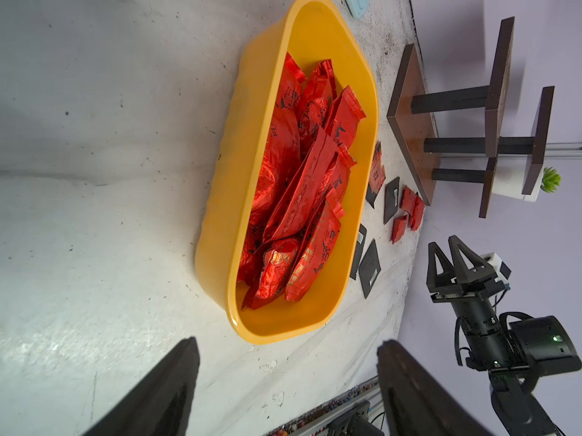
**Question:** Work out how far the spot at pixel column 292, row 65 is from the camera's viewpoint. [millimeters]
**Answer:** 216

**Question:** Work out how far the spot at pixel column 371, row 234 is from the camera's viewpoint. [millimeters]
**Answer:** 485

**Question:** Work out how far the spot at pixel column 550, row 336 is from the camera's viewpoint. [millimeters]
**Answer:** 363

**Question:** Work out how far the spot at pixel column 192, row 215 is from the camera's viewpoint. [millimeters]
**Answer:** 193

**Question:** Work out how far the spot at pixel column 76, row 295 is from the camera's viewpoint. [millimeters]
**Answer:** 144

**Question:** Work out how far the spot at pixel column 206, row 62 is from the camera's viewpoint. [millimeters]
**Answer:** 184

**Question:** distance from the spot at pixel column 292, row 65 to the spot at pixel column 550, row 336? [millimeters]
**Answer:** 503

